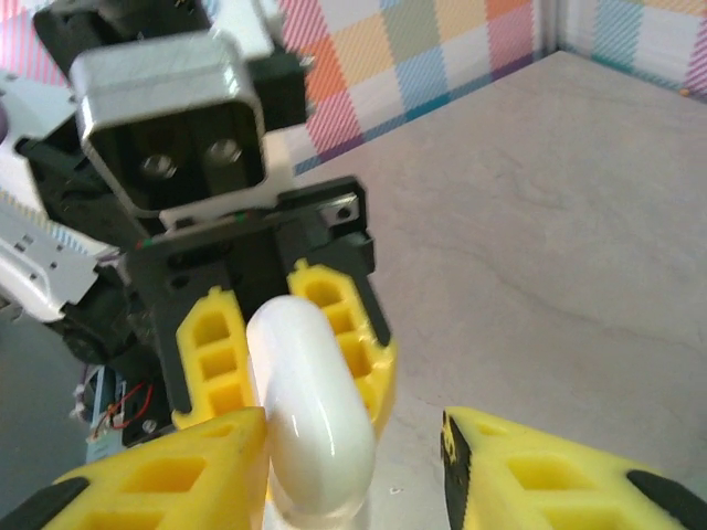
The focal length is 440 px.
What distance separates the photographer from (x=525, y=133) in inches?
24.04

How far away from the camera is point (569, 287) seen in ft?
1.39

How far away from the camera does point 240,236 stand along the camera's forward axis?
0.15 m

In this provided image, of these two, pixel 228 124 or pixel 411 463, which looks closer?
pixel 228 124

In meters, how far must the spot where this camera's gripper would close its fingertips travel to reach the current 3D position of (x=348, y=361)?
0.04

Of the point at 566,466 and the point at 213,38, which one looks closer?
the point at 566,466

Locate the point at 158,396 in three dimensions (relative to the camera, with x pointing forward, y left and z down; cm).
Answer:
(47.6, 20.9, 14.4)

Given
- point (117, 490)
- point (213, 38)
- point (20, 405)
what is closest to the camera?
point (117, 490)

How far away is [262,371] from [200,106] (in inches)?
2.46

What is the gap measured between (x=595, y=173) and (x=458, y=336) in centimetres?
27.4

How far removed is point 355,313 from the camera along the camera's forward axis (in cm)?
13.7

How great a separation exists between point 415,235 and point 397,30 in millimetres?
366

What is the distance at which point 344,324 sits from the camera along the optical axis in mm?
138

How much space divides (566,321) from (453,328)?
4.08 inches

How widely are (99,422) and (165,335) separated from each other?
44.2 centimetres

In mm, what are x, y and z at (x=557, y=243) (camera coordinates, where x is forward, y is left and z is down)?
(465, -225, -25)

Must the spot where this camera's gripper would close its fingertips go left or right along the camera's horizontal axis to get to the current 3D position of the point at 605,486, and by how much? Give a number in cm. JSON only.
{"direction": "right", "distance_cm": 3.5}

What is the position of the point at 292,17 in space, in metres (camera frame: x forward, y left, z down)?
(0.623, 0.081, -0.361)

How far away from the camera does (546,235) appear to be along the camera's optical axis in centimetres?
47.7

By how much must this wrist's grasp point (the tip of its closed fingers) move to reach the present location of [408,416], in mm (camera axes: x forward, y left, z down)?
(296, -52, 100)

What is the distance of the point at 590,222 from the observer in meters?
0.47

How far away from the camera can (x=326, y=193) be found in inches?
6.66

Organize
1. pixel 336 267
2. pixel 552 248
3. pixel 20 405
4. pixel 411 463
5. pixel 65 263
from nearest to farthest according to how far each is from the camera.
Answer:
pixel 336 267
pixel 411 463
pixel 65 263
pixel 552 248
pixel 20 405

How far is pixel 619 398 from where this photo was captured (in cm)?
34.5

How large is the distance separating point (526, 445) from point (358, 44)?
71.5 centimetres

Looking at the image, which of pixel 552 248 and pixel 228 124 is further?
pixel 552 248

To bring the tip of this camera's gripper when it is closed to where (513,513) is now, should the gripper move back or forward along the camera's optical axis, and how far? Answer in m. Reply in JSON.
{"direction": "back", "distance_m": 0.038}
